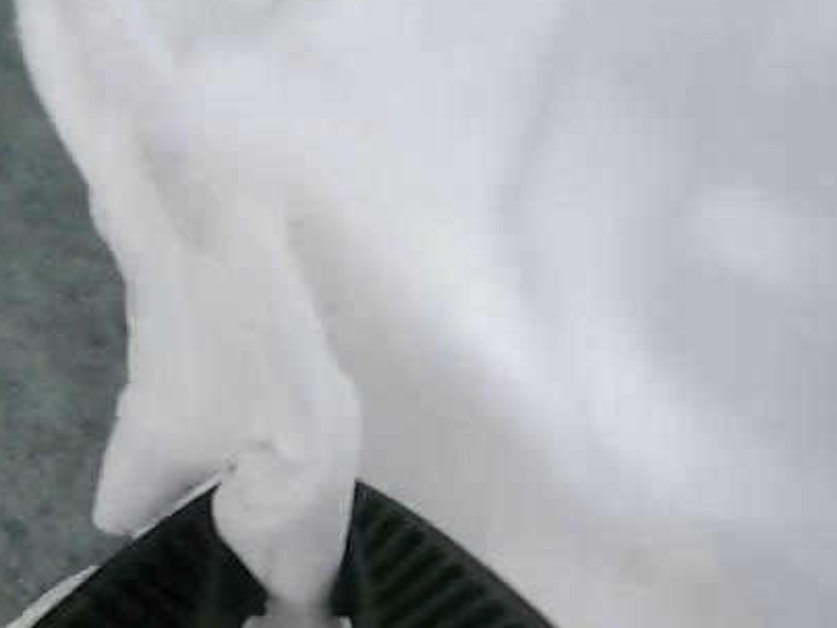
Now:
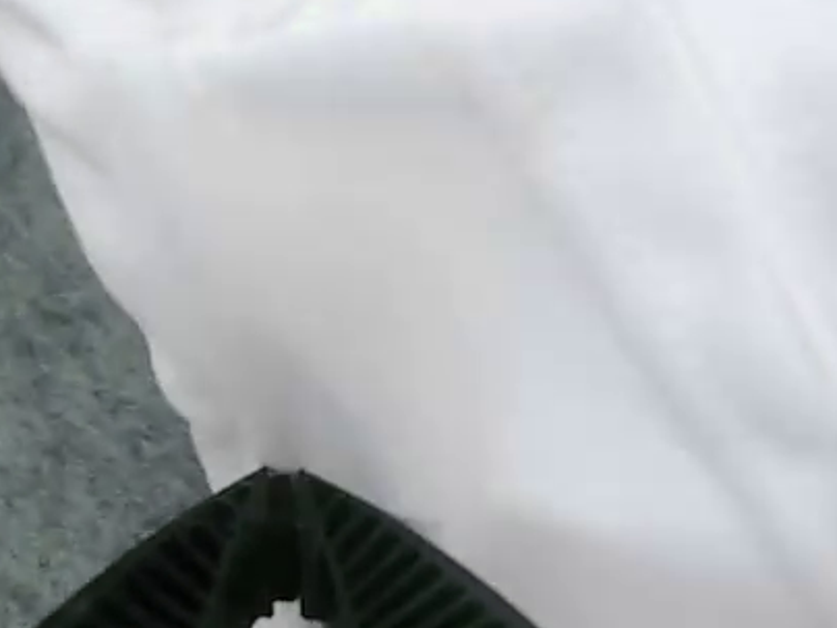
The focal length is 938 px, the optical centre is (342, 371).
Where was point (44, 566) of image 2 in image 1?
[45, 512]
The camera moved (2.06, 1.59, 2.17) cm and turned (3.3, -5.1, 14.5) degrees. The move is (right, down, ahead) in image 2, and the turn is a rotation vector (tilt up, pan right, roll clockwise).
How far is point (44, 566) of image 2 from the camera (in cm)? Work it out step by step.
Same point in image 1: (45, 512)
Lens distortion: small
Without the rotation = (45, 512) rotated by (-3.3, 5.1, -14.5) degrees = (181, 623)
Parallax in x = 181 - 44 = 137 px
Pixels from centre = 181 - 342 = -161 px
Depth = (focal length * move right - pixels from centre * move ahead) / parallax = (938 * 2.06 - (-161) * 2.17) / 137 = (1932.28 - (-349.37)) / 137 = 2281.65 / 137 = 16.7 cm
